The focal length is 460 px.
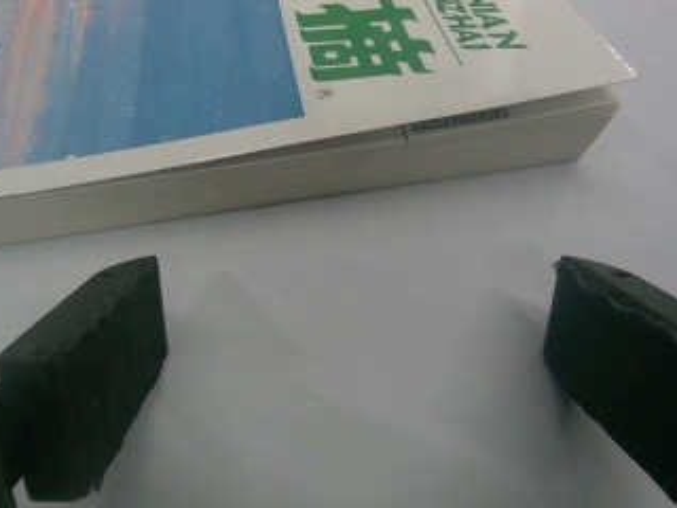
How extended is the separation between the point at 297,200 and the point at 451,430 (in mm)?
64

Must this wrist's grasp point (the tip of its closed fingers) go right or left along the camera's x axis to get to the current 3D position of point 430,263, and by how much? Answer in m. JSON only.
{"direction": "right", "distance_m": 0.019}

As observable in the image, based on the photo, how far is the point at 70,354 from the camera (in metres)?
0.058

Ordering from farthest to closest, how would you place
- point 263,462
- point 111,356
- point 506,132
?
point 506,132 > point 263,462 > point 111,356

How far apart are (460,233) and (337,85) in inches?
1.82

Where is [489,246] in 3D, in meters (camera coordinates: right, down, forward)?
(0.037, -0.002, 0.114)

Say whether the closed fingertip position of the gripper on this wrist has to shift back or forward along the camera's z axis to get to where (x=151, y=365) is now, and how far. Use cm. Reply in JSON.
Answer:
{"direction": "back", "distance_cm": 3.0}

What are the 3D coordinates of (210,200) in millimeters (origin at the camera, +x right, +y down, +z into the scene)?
(-31, -13, 110)

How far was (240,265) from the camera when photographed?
10.9cm

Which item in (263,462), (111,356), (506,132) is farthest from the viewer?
(506,132)

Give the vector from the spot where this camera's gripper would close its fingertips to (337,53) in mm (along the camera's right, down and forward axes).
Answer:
(-3, -56, 1)

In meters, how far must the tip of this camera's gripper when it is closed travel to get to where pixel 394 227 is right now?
0.017

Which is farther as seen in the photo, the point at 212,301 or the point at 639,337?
the point at 212,301

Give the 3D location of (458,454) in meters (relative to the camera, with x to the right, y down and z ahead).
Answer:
(0.023, 0.039, 0.091)

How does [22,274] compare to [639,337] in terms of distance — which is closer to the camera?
[639,337]

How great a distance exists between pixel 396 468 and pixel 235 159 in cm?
7.2

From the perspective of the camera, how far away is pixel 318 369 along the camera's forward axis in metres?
0.098

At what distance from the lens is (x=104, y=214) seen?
106mm

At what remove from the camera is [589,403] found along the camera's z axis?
7.8cm

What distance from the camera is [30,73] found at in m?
0.111

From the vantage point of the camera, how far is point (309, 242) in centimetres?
11.2

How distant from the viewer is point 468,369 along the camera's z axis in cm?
9.9

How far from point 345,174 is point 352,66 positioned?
0.086 feet

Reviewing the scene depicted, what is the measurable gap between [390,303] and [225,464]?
48 mm

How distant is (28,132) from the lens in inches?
4.01

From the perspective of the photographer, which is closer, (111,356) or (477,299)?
(111,356)

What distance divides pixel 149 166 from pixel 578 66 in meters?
0.100
